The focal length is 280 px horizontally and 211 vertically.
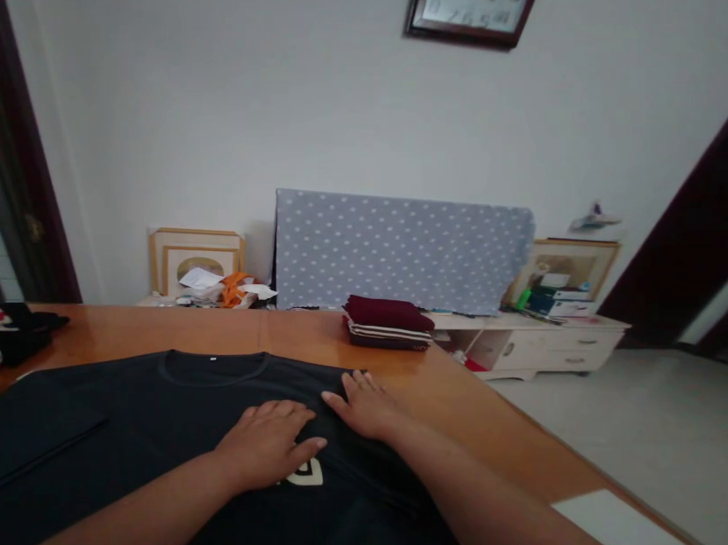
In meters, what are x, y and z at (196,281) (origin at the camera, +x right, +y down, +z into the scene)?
(-0.868, 0.054, 1.321)

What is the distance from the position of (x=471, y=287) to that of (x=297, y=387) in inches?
58.95

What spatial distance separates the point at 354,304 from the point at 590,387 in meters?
2.595

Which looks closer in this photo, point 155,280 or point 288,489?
point 288,489

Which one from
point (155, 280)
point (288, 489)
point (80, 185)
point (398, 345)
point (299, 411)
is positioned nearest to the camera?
point (288, 489)

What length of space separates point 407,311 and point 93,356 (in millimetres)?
697

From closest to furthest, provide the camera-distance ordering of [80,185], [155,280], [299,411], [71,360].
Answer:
1. [299,411]
2. [71,360]
3. [80,185]
4. [155,280]

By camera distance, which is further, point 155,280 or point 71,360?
point 155,280

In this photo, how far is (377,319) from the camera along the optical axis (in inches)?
26.08

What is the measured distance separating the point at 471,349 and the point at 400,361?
1342mm

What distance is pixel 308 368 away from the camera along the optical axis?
20.18 inches

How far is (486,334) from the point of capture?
67.54 inches

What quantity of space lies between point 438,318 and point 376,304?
111.3 cm

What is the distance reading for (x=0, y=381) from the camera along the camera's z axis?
0.324 metres

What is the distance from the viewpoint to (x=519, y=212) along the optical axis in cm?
170.7

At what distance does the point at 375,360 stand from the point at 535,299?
1.827 metres

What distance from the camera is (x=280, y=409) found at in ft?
1.147

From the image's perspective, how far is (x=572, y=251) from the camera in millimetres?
2317

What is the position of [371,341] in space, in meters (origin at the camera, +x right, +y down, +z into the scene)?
(0.014, 0.219, 0.675)

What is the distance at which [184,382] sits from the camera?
40.6cm

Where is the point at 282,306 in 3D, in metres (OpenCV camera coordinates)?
(-0.416, 0.227, 1.385)

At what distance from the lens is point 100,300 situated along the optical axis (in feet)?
4.287

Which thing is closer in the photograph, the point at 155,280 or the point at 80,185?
the point at 80,185
